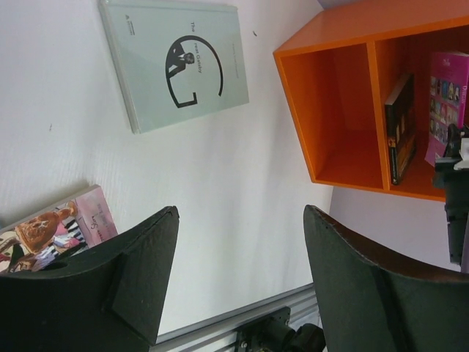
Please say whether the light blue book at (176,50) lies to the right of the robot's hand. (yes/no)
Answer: no
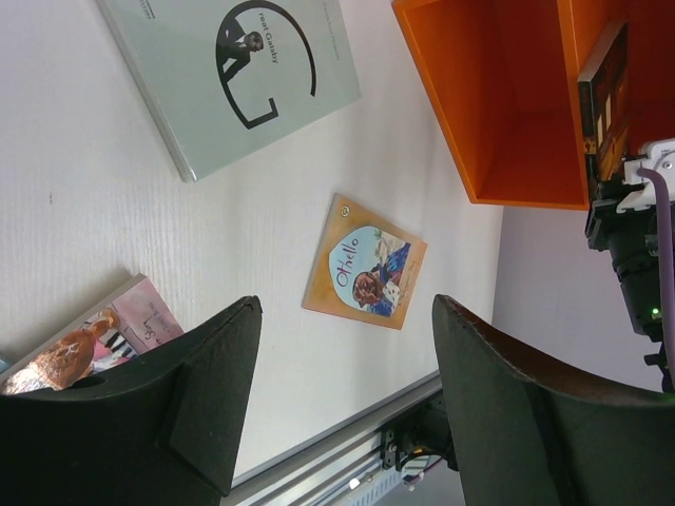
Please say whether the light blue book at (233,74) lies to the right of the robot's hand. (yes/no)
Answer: no
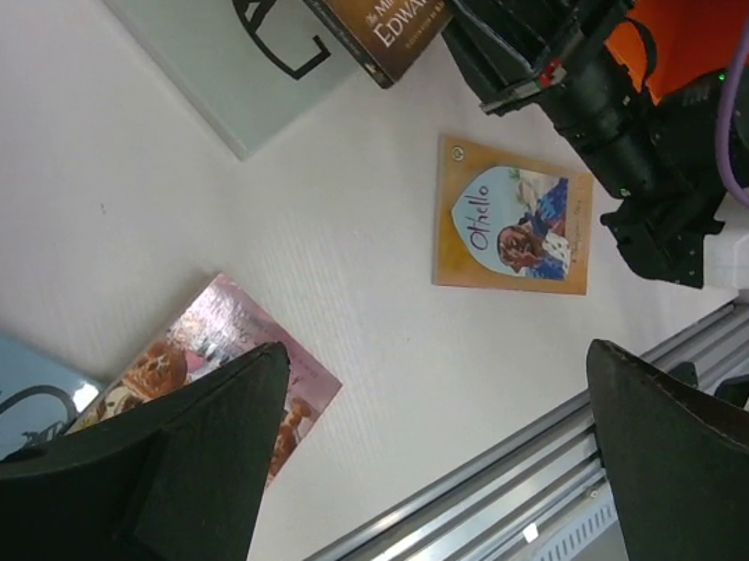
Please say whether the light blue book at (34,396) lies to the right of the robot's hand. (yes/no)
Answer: no
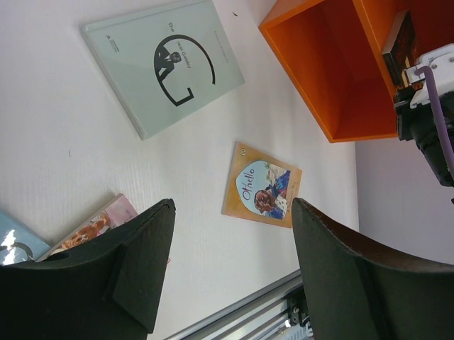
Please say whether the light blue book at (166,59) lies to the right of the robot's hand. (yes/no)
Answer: no
